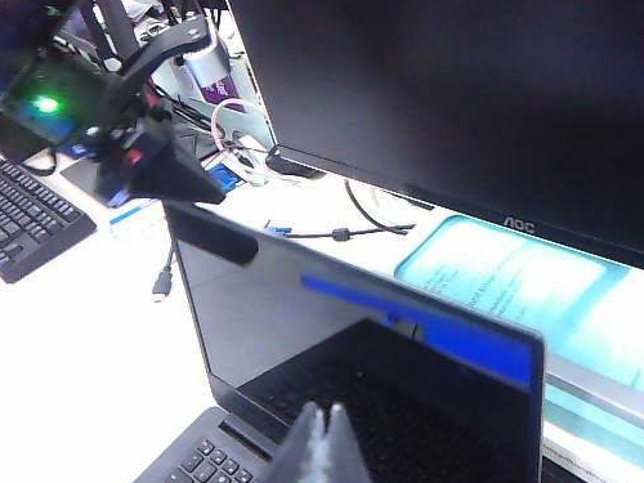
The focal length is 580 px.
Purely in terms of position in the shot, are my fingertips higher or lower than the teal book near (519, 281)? In the shot, the fingertips appear lower than the teal book near (519, 281).
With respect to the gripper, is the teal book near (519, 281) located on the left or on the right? Right, no doubt.
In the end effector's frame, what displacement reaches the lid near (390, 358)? The fingertips will meet the lid near (390, 358) after a gripper-frame move of 9 mm to the right, 190 mm down and 185 mm forward.
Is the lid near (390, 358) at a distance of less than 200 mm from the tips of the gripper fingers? No
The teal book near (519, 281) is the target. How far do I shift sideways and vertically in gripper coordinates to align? Shift 114 mm to the right and 237 mm down.
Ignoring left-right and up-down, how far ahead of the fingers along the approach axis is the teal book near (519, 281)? Close to 312 mm.
